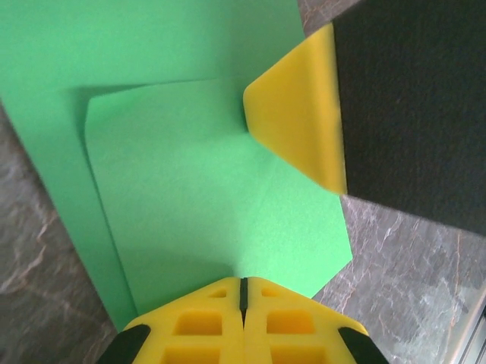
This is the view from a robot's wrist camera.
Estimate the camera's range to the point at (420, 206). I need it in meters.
Somewhere near 0.061 m.
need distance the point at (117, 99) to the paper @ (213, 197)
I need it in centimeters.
Estimated: 3.7 cm.
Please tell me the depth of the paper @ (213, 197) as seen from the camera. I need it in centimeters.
I'd say 8.9 cm.
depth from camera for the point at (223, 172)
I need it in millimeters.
The point at (223, 172) sits about 90 mm away.
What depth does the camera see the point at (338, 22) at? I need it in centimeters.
Depth: 5.4 cm.
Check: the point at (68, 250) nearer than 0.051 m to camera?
Nope
